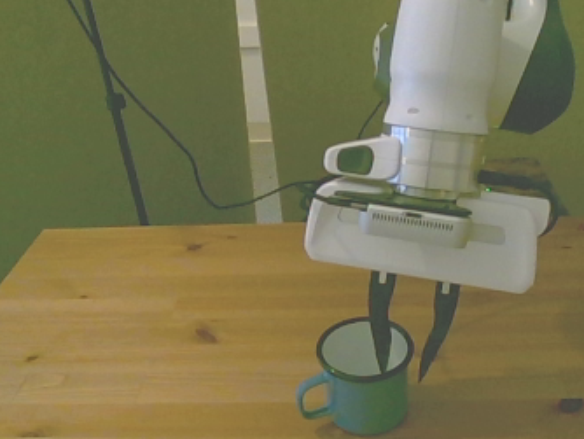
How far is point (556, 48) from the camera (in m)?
0.59
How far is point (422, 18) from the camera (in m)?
0.51
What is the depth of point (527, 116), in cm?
61.0
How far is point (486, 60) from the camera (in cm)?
52.1
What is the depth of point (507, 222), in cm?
55.3
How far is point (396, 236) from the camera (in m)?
0.58
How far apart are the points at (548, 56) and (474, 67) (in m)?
0.11
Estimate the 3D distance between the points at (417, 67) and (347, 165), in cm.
9.5
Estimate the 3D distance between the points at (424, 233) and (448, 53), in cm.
14.5
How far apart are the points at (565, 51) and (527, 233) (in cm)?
17.4
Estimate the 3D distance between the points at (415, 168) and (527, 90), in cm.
14.3
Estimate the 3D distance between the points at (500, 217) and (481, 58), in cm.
12.5
